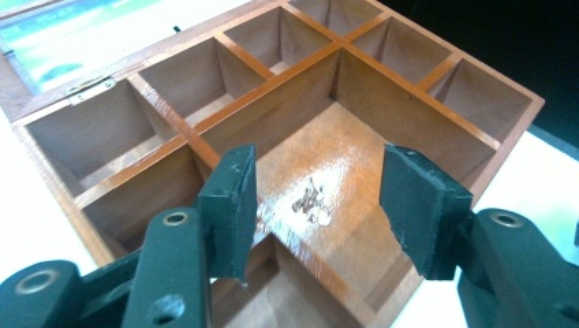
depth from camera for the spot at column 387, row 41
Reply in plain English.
The spot at column 387, row 41 appears at a camera distance of 24.9 cm.
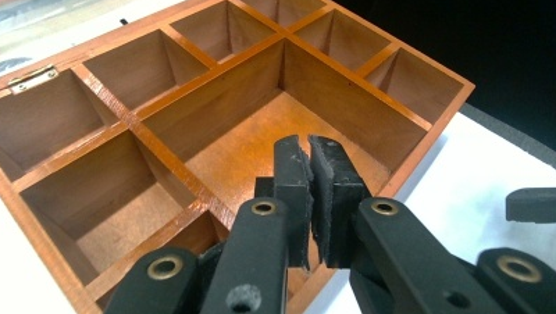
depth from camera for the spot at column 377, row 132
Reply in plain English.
The spot at column 377, row 132 appears at a camera distance of 21.3 cm.
